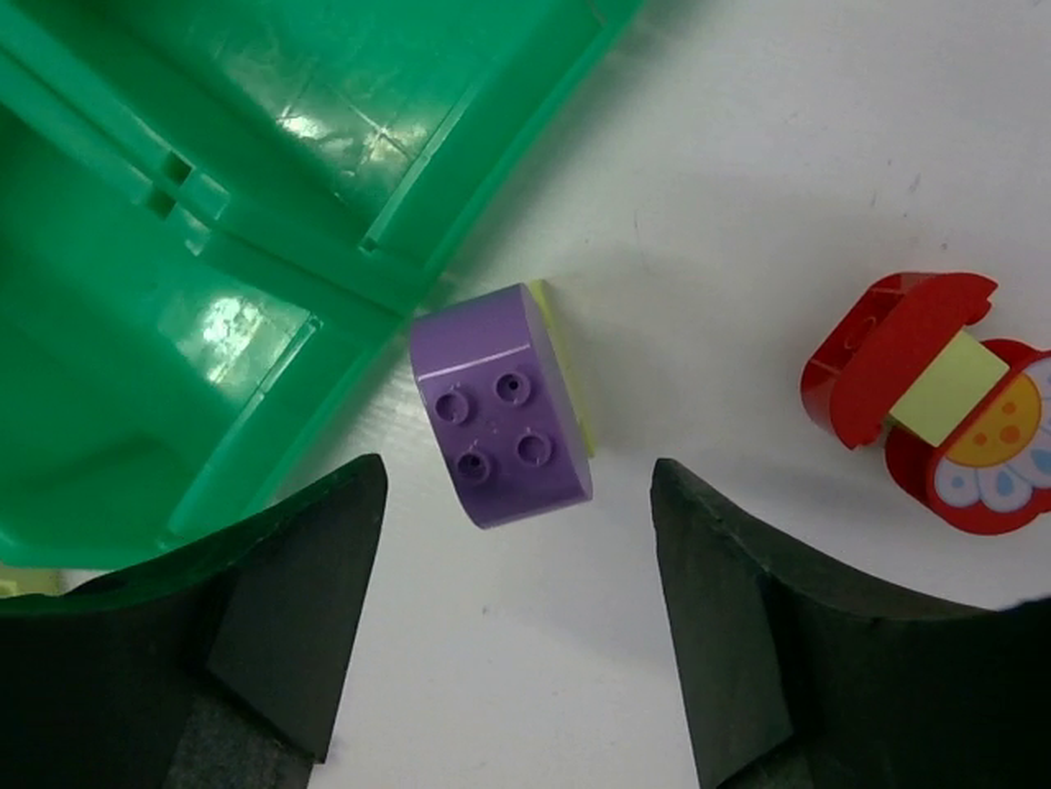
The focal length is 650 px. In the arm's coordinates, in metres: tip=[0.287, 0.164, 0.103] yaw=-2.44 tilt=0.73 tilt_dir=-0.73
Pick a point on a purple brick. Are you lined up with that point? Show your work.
Purple brick: pixel (501, 431)
Going straight down, the gripper lands at: (526, 454)
Gap right in the picture ≈ -0.007 m
Gap up in the picture ≈ 0.006 m
Picture right, in the arm's axes = (cos(yaw), sin(yaw)) = (cos(-2.44), sin(-2.44)) = (-0.764, -0.645)
Picture up, in the arm's axes = (-sin(yaw), cos(yaw)) = (0.645, -0.764)
Move = gap right × picture right + gap up × picture up = -0.007 × (-0.764, -0.645) + 0.006 × (0.645, -0.764) = (0.009, 0.000) m
New position = tip + move = (0.287, 0.164) + (0.009, 0.000) = (0.296, 0.164) m
Distance to move = √(0.009² + 0.000²) = 0.009 m
Lined up (within 0.02 m)? 0.009 < 0.02, so yes
